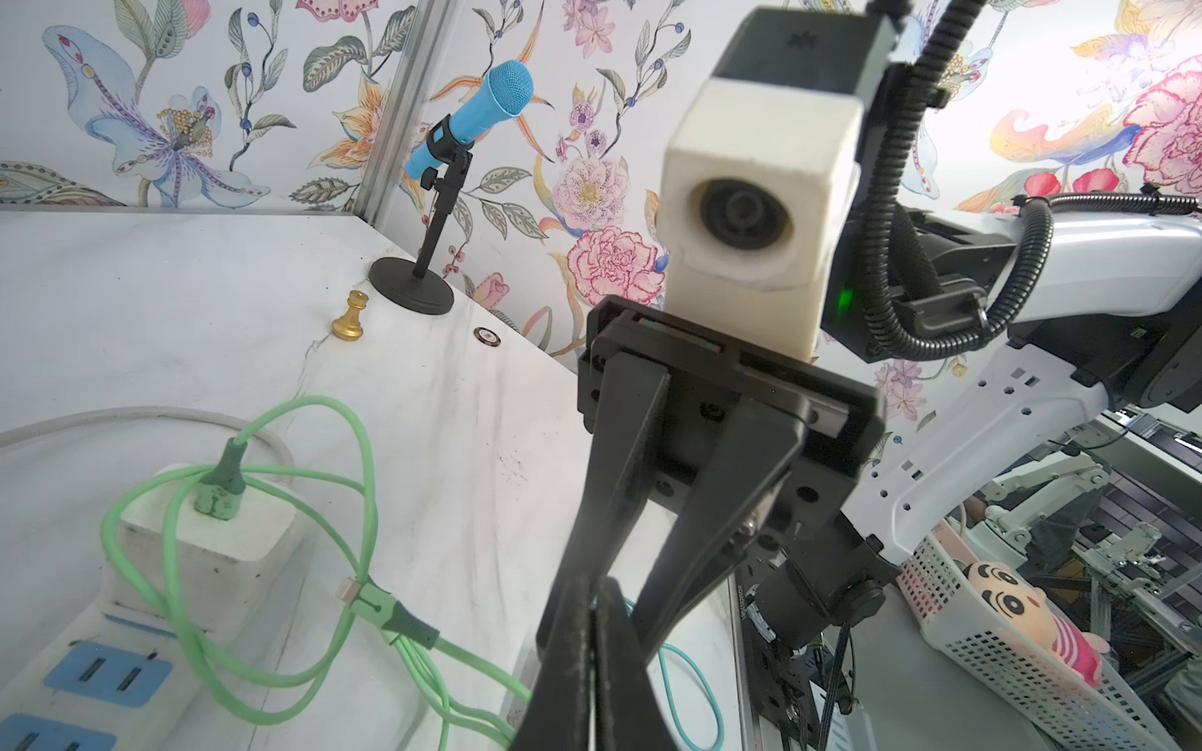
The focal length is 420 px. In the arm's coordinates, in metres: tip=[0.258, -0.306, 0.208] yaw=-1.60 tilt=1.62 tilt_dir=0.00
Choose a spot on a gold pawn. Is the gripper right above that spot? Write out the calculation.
Gold pawn: pixel (344, 326)
Spot straight below the gripper: below the picture
Offset right in the picture ≈ -0.194 m
Offset up in the picture ≈ 0.344 m
Picture right, in the arm's axes = (cos(yaw), sin(yaw)) = (cos(-1.60), sin(-1.60)) = (-0.029, -1.000)
Picture up, in the arm's axes = (-sin(yaw), cos(yaw)) = (1.000, -0.029)
Move = offset right × picture right + offset up × picture up = -0.194 × (-0.029, -1.000) + 0.344 × (1.000, -0.029) = (0.350, 0.184) m
Target = tip + move = (0.258, -0.306) + (0.350, 0.184) = (0.608, -0.122) m
Distance to move = √(0.350² + 0.184²) = 0.395 m
Lined up (within 0.02 m)? 0.395 ≥ 0.02, so no
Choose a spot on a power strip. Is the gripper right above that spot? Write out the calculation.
Power strip: pixel (106, 689)
Spot straight below the gripper: below the picture
Offset right in the picture ≈ -0.117 m
Offset up in the picture ≈ 0.034 m
Picture right, in the arm's axes = (cos(yaw), sin(yaw)) = (cos(-1.60), sin(-1.60)) = (-0.029, -1.000)
Picture up, in the arm's axes = (-sin(yaw), cos(yaw)) = (1.000, -0.029)
Move = offset right × picture right + offset up × picture up = -0.117 × (-0.029, -1.000) + 0.034 × (1.000, -0.029) = (0.037, 0.116) m
Target = tip + move = (0.258, -0.306) + (0.037, 0.116) = (0.295, -0.190) m
Distance to move = √(0.037² + 0.116²) = 0.122 m
Lined up (within 0.02 m)? 0.122 ≥ 0.02, so no
